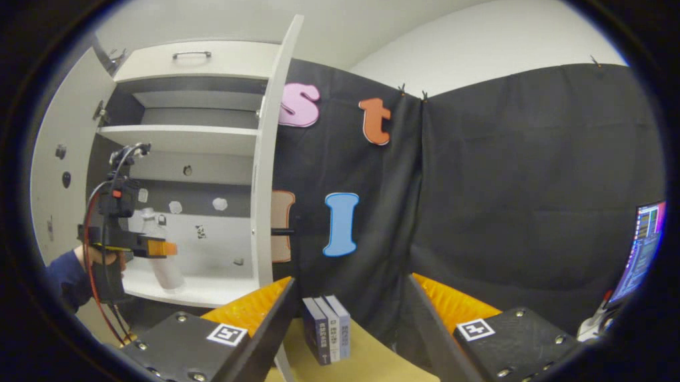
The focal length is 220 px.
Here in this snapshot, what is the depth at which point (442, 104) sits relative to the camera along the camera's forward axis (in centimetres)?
90.7

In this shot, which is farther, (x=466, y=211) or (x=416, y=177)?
(x=416, y=177)

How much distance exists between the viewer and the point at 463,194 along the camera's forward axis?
0.771 metres

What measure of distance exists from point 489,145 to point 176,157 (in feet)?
3.817

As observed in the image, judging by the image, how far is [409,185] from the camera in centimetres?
95.5

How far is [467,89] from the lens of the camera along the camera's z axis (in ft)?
2.592

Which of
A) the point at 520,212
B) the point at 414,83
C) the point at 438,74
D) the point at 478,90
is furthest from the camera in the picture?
the point at 414,83

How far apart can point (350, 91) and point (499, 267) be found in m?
1.050

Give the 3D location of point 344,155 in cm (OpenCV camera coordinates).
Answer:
(1.9, -16.9, 87.6)

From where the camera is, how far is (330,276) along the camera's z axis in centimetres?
86.5

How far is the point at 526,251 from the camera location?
0.507 metres

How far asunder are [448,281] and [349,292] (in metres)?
0.441

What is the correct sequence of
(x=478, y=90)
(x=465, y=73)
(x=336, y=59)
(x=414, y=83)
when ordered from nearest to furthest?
(x=478, y=90) < (x=465, y=73) < (x=414, y=83) < (x=336, y=59)

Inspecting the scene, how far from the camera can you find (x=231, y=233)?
2.126 ft

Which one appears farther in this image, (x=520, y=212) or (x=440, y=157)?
(x=440, y=157)

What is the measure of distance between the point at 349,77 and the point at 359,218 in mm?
762

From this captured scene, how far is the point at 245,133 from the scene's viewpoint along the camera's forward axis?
0.402 metres

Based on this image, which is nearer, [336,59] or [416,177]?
[416,177]

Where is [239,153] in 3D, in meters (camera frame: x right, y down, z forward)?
(-0.312, -0.133, 0.605)

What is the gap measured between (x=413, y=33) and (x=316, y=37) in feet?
2.880

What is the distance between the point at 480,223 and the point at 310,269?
2.329ft

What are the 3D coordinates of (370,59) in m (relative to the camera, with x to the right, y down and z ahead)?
(0.281, -1.460, 1.729)

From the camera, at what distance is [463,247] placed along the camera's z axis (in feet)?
2.377
